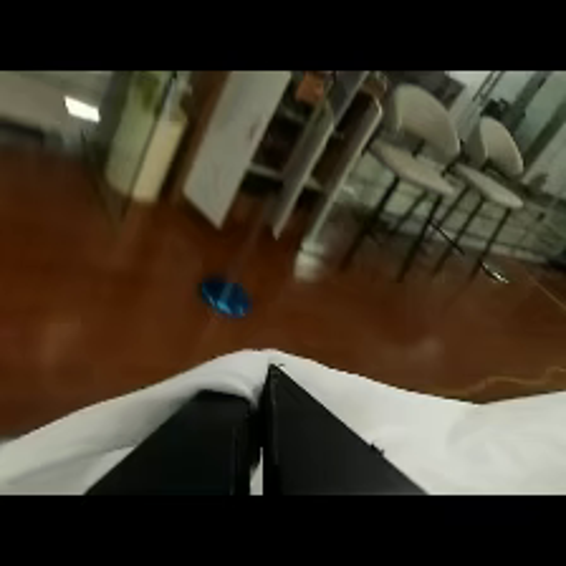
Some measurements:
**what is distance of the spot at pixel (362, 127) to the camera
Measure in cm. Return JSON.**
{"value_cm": 247.1}

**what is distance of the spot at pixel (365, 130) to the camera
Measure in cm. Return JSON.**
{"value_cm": 246.4}

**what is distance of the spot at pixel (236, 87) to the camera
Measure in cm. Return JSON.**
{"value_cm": 202.6}

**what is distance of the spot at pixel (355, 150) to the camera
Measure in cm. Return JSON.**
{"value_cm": 251.3}

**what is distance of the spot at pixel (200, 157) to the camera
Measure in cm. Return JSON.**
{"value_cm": 218.1}

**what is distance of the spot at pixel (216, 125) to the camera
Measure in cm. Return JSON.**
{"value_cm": 210.8}

